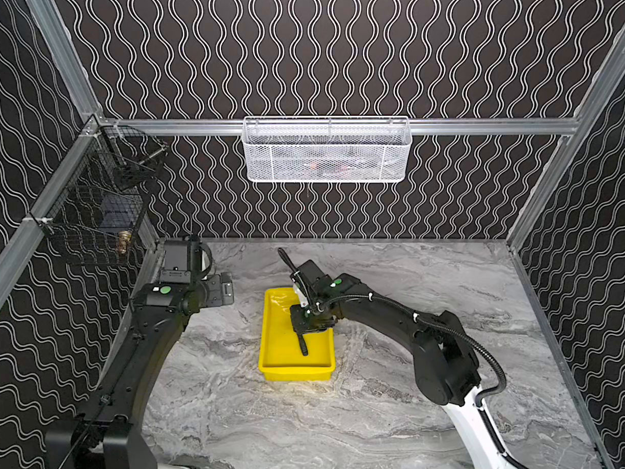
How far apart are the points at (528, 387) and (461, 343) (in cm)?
45.1
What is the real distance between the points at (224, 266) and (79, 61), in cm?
60.0
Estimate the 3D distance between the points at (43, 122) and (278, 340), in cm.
69.5
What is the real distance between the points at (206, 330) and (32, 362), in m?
0.382
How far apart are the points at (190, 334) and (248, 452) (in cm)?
35.3
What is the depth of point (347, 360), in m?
0.965
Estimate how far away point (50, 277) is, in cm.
79.5
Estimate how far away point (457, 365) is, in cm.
60.7
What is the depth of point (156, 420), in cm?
87.2
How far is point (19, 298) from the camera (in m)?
0.695
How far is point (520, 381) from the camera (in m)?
0.932
